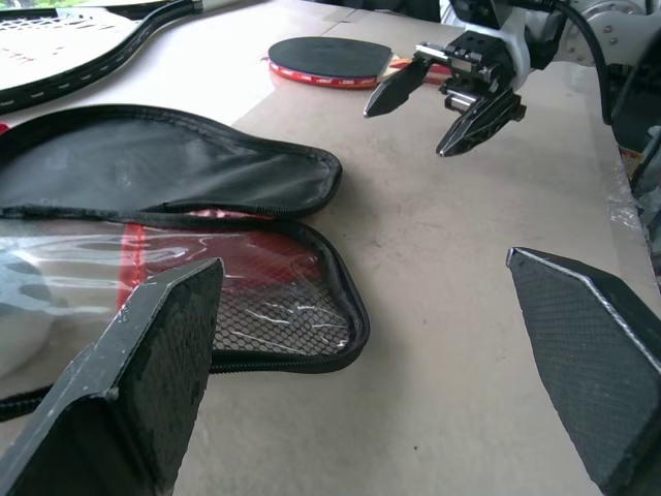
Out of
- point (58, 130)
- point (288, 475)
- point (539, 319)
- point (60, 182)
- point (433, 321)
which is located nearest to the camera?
point (539, 319)

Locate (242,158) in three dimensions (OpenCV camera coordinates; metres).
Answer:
(-0.069, -0.072, 0.318)

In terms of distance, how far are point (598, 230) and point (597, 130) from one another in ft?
0.562

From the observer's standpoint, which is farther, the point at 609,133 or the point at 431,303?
the point at 609,133

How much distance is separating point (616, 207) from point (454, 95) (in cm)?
15.2

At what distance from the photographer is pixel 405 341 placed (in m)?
0.211

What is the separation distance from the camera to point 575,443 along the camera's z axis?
2.98 inches

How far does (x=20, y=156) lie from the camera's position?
0.316 m

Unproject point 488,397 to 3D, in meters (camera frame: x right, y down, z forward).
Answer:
(0.074, 0.069, 0.191)

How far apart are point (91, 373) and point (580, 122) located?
1.592 ft

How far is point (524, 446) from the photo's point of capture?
0.575ft

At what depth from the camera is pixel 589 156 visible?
36.4cm

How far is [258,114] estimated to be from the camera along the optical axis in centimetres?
38.8

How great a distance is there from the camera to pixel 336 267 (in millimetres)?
237

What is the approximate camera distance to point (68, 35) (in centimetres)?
48.7

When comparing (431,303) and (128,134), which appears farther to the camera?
(128,134)

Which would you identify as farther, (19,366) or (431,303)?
(431,303)

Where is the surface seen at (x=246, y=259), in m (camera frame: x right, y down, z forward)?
(-0.050, 0.005, 0.241)

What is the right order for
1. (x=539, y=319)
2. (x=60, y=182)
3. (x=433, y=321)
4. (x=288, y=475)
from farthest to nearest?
(x=60, y=182), (x=433, y=321), (x=288, y=475), (x=539, y=319)

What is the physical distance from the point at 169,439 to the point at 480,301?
20.0 cm

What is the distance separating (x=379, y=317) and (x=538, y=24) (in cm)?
26.1

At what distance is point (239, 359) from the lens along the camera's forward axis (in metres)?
0.173

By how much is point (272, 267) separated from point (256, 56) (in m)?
0.374
